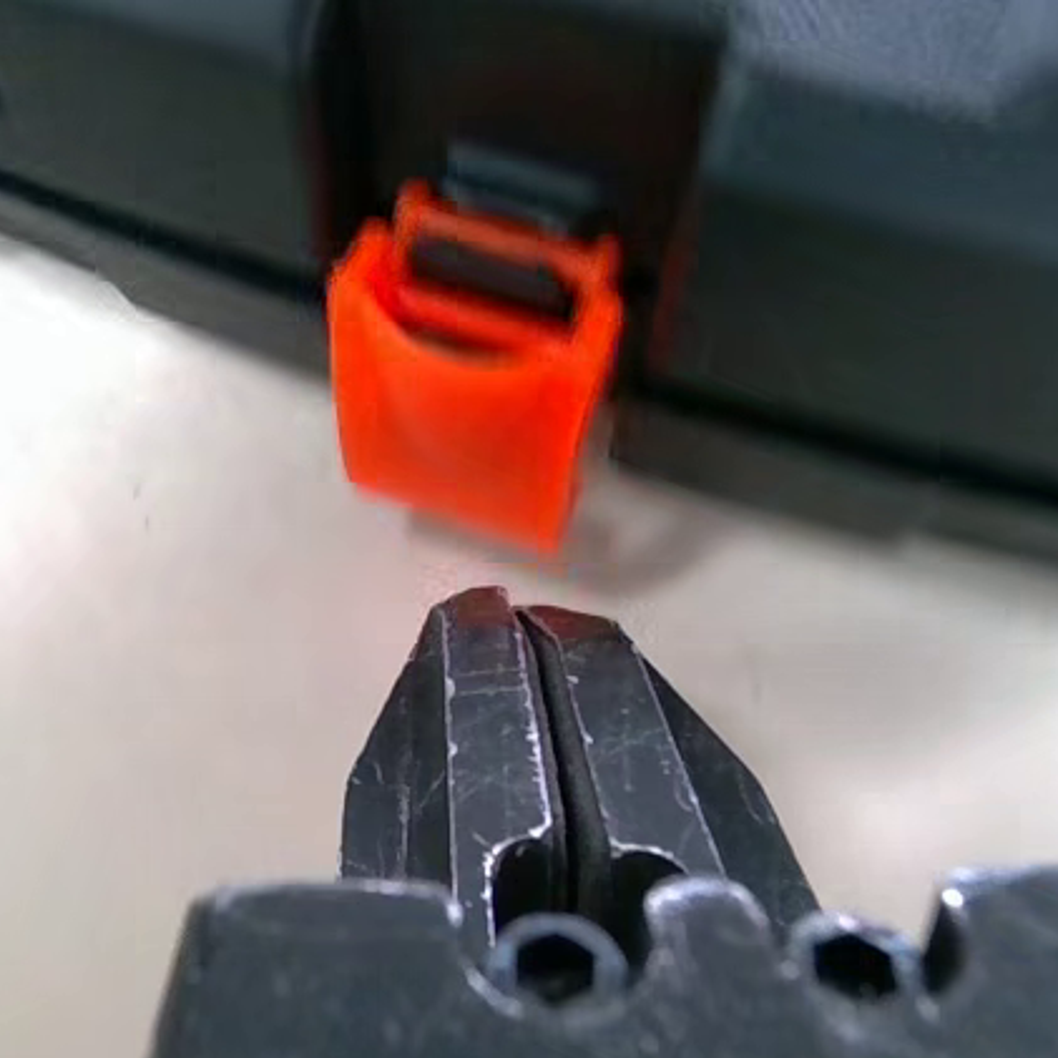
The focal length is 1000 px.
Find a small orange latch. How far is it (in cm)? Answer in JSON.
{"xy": [466, 388], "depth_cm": 8.1}
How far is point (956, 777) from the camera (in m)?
0.105
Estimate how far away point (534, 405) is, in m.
0.081
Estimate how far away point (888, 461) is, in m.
0.091
